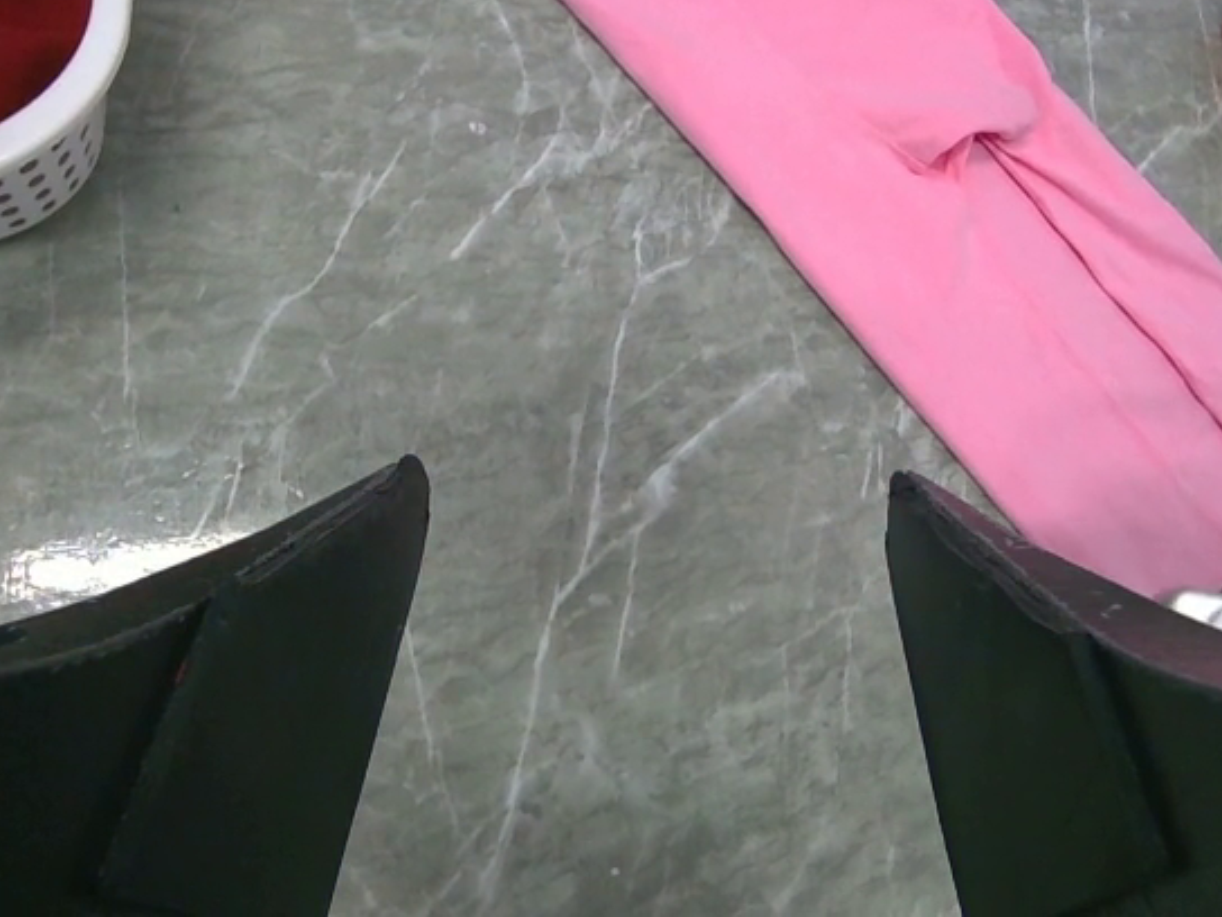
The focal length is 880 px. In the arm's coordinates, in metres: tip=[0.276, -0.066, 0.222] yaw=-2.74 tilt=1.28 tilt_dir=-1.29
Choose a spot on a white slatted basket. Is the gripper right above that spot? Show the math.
White slatted basket: pixel (34, 158)
Where the gripper would land: (472, 619)
Error right in the picture ≈ -0.148 m
Error up in the picture ≈ 0.113 m
Picture right, in the arm's axes = (cos(yaw), sin(yaw)) = (cos(-2.74), sin(-2.74)) = (-0.920, -0.391)
Picture up, in the arm's axes = (-sin(yaw), cos(yaw)) = (0.391, -0.920)
Move = error right · picture right + error up · picture up = -0.148 · (-0.920, -0.391) + 0.113 · (0.391, -0.920) = (0.180, -0.046) m
Target = tip + move = (0.276, -0.066) + (0.180, -0.046) = (0.456, -0.112) m
Length of the move = √(0.180² + (-0.046)²) = 0.186 m
Lined up (within 0.02 m)? 0.186 ≥ 0.02, so no
